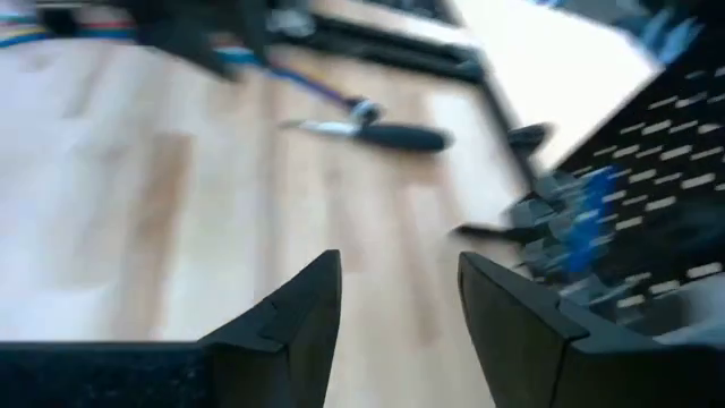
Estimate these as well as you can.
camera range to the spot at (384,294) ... 325 mm
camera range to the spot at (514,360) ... 73 mm
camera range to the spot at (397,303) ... 324 mm
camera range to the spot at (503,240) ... 410 mm
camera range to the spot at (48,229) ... 265 mm
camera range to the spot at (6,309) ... 230 mm
